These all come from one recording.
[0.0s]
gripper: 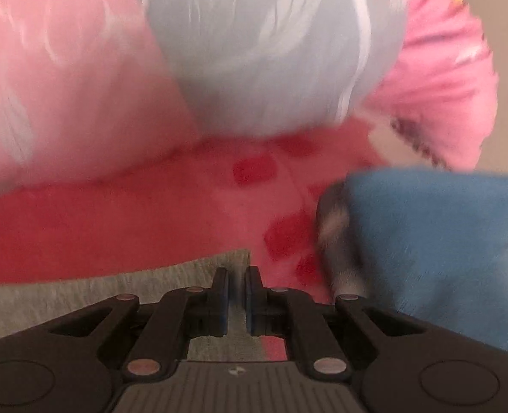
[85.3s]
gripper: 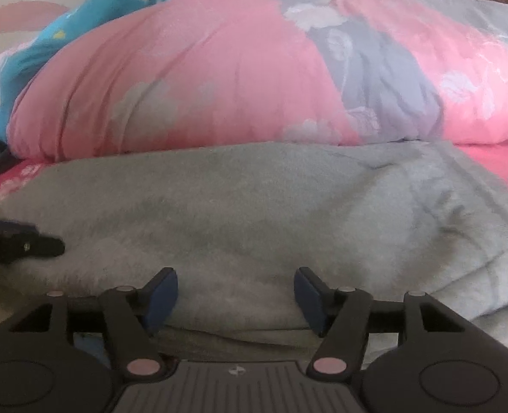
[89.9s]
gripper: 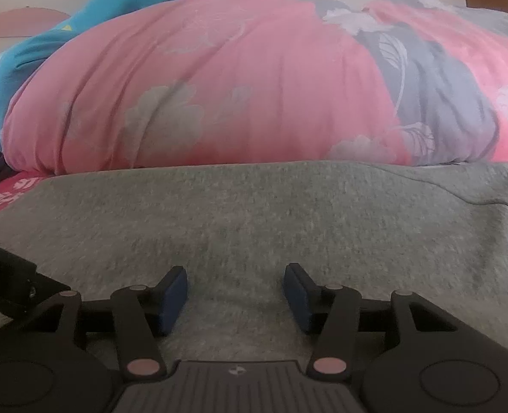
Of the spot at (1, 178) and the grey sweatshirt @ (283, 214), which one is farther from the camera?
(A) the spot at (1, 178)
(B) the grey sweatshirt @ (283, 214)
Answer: A
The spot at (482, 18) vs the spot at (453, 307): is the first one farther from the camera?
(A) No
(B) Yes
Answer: B
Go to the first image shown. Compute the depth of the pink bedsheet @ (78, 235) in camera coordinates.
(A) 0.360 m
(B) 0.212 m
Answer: B
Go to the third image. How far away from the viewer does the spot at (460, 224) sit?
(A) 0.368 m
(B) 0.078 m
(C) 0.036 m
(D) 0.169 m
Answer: D
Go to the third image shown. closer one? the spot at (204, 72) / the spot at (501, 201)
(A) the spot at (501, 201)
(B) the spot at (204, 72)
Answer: A
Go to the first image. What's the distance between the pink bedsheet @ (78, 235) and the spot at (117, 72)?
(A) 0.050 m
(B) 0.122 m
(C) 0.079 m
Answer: B
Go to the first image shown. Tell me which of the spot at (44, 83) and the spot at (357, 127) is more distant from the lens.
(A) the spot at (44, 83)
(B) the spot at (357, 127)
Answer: B
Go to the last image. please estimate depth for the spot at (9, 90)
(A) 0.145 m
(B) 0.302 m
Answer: B
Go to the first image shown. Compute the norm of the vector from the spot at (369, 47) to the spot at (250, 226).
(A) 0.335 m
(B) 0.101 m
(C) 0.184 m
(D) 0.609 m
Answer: C
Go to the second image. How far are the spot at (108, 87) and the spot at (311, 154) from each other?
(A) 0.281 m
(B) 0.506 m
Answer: A
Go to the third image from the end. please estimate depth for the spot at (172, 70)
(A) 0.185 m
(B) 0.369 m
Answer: A
